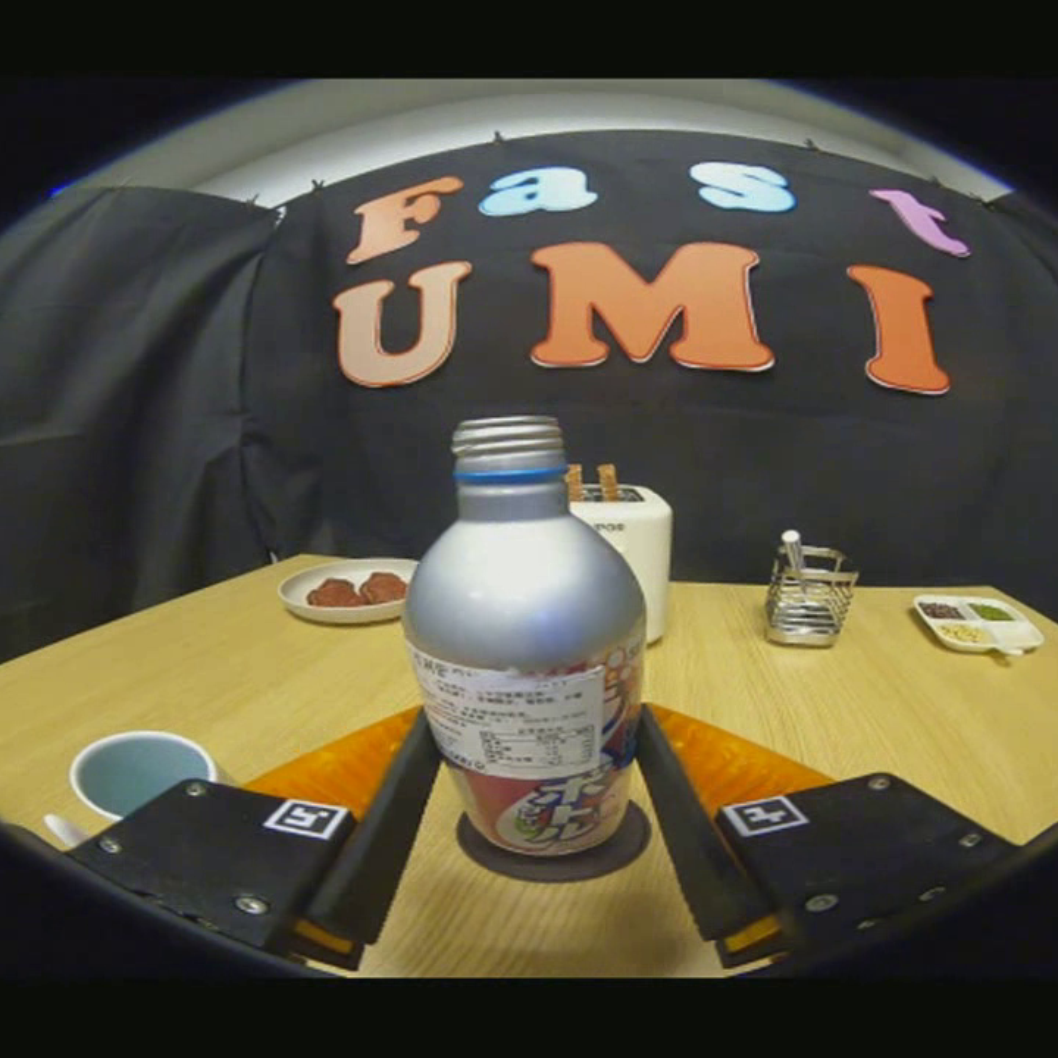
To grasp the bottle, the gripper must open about 5.8 centimetres.
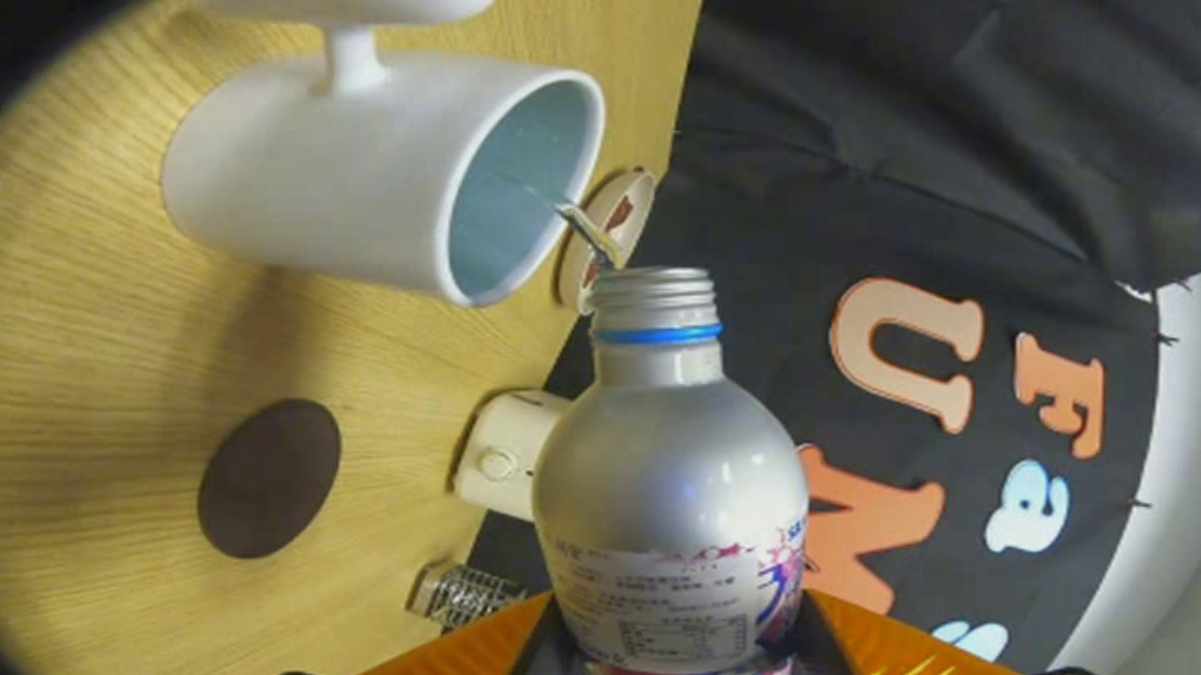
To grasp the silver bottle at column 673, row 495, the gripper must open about 5.5 centimetres.
